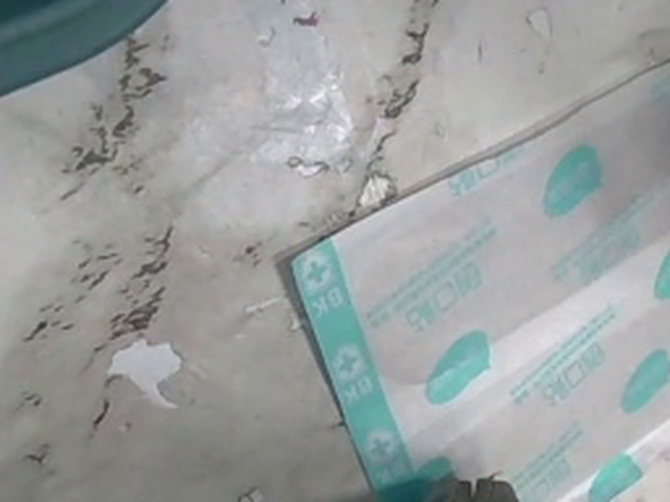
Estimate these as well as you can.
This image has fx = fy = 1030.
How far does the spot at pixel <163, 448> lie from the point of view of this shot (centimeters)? It's about 12.6 cm away.
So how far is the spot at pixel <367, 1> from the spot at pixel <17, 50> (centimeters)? 5.6 cm or so.
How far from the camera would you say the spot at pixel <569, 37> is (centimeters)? Roughly 14.3 cm from the viewpoint.
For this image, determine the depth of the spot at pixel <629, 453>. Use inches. Roughly 6.6 in from the viewpoint.
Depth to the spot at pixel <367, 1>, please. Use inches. Depth: 5.0 in.
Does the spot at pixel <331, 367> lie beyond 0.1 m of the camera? yes
